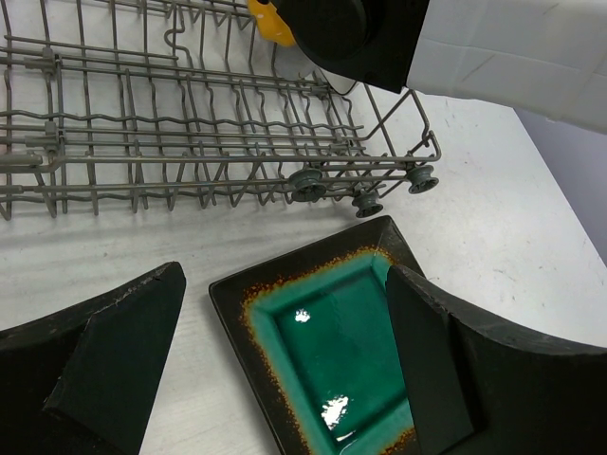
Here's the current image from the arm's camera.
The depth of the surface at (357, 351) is 33.6 centimetres.
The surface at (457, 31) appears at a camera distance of 15.0 centimetres.
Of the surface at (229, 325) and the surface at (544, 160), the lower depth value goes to the surface at (229, 325).
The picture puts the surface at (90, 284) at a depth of 28.5 centimetres.
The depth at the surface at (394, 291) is 13.7 centimetres.
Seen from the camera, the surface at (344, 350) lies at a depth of 33.2 centimetres.
